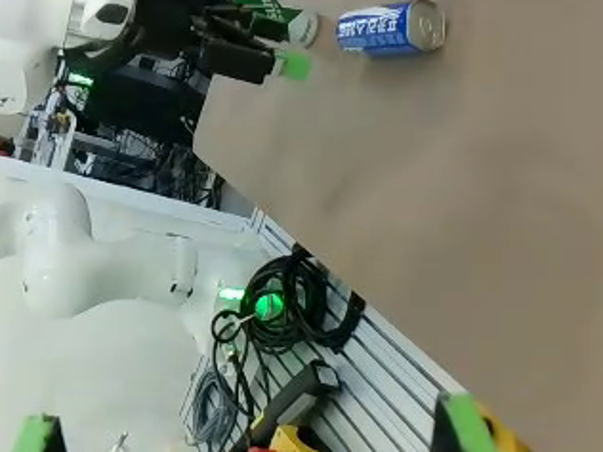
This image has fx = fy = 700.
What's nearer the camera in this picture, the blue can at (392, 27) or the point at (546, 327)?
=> The point at (546, 327)
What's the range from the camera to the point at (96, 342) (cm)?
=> Around 136.3 cm
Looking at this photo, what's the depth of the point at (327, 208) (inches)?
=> Around 34.8 in
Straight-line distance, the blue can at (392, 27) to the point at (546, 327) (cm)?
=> Around 35.2 cm
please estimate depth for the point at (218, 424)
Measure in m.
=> Around 1.079 m
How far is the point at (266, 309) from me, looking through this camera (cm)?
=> Around 96.4 cm
